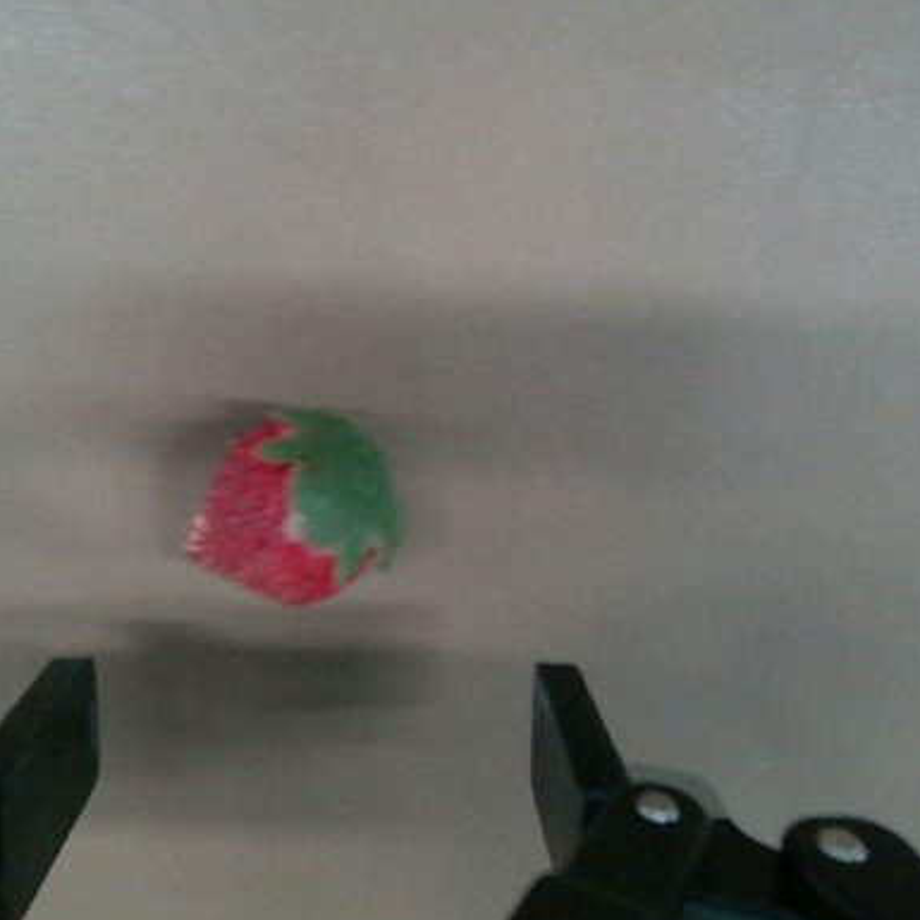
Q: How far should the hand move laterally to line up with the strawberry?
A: left by 2 mm
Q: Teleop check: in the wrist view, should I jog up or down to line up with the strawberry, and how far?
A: up by 38 mm
